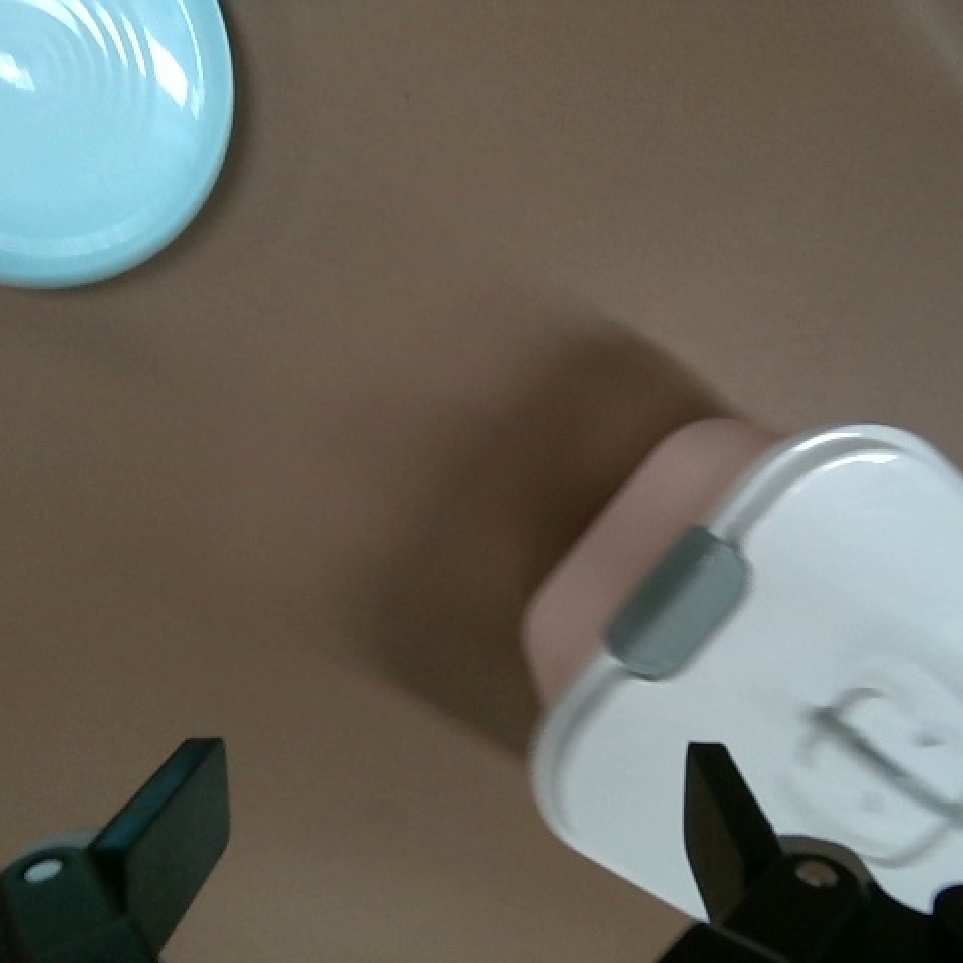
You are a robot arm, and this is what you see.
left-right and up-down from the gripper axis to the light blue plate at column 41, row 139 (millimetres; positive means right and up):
[-201, +205]
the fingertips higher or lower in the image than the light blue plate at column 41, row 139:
lower
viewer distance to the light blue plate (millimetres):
350
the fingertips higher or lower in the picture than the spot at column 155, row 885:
higher
